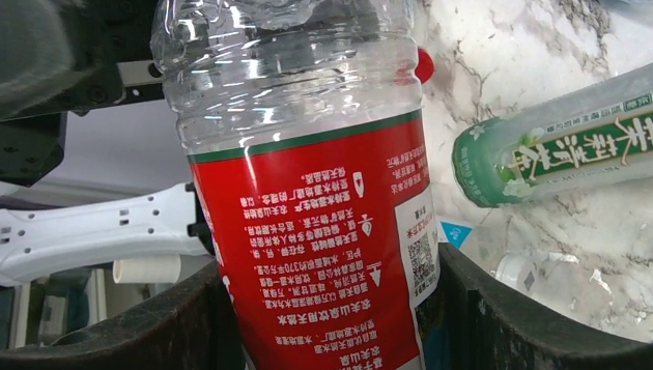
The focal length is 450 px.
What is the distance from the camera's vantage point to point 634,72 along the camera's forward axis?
0.783 ft

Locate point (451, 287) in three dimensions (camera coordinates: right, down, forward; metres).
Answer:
(0.030, 0.024, 0.103)

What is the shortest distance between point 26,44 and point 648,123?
10.30 inches

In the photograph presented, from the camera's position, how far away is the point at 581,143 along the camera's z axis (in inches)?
9.82

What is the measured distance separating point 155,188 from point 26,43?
73.5 cm

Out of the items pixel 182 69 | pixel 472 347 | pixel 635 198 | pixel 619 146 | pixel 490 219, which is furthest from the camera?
pixel 490 219

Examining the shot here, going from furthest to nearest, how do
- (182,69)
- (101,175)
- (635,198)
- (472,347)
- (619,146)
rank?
(101,175) > (635,198) > (619,146) > (182,69) > (472,347)

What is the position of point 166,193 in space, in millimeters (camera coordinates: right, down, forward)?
(-156, 8, 456)

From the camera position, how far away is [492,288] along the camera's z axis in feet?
0.313

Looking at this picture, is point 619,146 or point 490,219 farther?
point 490,219

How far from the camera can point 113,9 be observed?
18.6 cm

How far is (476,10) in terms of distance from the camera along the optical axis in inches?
15.77

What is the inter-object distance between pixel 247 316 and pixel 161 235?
36.4 cm

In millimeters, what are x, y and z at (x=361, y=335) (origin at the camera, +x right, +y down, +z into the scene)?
(7, 30, 90)

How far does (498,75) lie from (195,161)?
0.338m

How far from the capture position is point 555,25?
13.24 inches

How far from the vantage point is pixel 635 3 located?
290 mm

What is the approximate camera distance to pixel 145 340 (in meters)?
0.075

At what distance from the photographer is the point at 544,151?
267 millimetres

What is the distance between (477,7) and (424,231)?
36.7 centimetres

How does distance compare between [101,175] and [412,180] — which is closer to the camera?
[412,180]

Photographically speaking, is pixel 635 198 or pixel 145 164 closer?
pixel 635 198

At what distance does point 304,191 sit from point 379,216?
1.6cm
